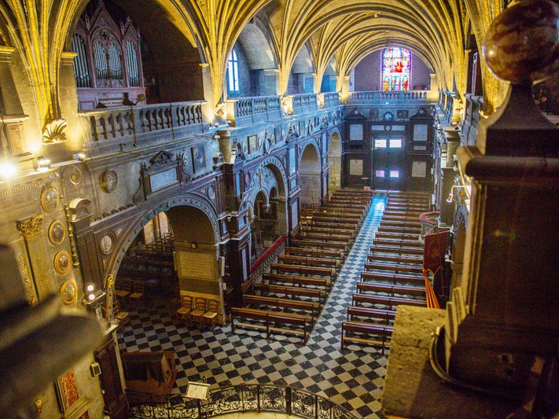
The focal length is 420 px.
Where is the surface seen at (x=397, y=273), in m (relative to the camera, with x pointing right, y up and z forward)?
(4.74, -2.59, 16.71)

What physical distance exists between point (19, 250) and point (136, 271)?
35.6 feet

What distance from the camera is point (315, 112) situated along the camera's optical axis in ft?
76.6

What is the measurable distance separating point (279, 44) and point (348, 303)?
11.2 meters

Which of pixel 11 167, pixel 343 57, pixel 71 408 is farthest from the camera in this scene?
pixel 343 57

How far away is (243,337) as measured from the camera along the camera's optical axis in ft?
43.6

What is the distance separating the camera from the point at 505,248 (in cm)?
201

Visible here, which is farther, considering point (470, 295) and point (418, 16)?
point (418, 16)

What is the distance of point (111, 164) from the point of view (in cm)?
895

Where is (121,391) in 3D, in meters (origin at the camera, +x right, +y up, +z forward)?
(-3.50, -4.05, 9.42)

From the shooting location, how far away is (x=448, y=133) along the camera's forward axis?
11.6 meters

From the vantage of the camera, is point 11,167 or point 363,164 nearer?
point 11,167

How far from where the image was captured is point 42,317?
1525mm

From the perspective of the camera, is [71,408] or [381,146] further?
[381,146]

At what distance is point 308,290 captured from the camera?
14937mm

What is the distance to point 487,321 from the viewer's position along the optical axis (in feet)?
6.94

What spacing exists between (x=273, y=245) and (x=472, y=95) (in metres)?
11.4

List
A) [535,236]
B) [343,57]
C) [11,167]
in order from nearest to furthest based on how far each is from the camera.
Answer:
[535,236]
[11,167]
[343,57]

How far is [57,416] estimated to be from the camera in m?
7.81

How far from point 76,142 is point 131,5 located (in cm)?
502

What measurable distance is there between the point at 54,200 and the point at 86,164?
3.29ft

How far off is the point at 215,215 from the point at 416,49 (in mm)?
24040

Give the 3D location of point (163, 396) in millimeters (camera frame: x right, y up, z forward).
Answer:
(-2888, -4653, 10527)
